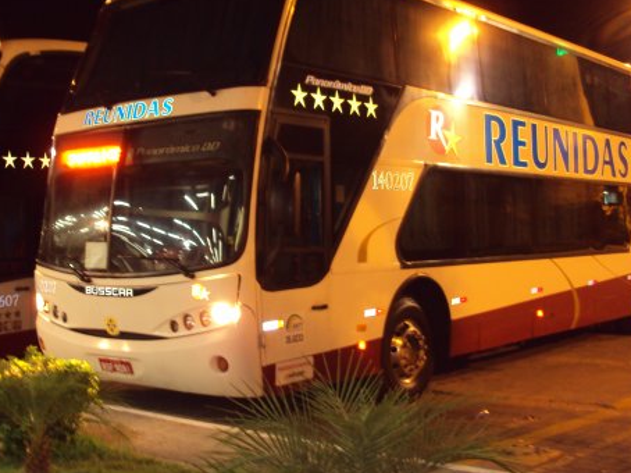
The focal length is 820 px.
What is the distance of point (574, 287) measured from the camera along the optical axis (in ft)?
39.1

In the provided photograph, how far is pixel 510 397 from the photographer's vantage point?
930 centimetres

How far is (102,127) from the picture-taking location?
315 inches

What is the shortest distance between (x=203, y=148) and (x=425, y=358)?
3493 mm

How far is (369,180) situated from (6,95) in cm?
514

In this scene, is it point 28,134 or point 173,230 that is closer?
point 173,230

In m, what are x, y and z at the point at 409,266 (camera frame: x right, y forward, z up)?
(0.99, 8.64, -0.31)

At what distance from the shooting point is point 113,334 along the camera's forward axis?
24.8 ft

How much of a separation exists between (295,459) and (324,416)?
28cm

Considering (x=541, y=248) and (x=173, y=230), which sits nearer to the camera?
(x=173, y=230)

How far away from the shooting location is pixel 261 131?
6.97 m

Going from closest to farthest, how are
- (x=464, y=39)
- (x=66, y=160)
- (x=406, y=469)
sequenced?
(x=406, y=469) < (x=66, y=160) < (x=464, y=39)

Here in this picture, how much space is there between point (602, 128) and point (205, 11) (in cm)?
752

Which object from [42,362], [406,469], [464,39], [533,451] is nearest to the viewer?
[406,469]

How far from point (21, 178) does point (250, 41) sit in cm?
449

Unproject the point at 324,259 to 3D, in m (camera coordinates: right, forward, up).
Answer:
(0.08, 7.57, -0.21)

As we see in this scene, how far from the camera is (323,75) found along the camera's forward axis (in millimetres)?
7696

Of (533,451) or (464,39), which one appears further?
(464,39)

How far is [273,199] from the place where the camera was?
7.01 meters

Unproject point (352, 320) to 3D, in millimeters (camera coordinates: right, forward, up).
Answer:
(352, 7874, -805)

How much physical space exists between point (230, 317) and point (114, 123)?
239 centimetres

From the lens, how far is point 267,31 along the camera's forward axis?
7310 millimetres

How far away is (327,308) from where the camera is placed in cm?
761
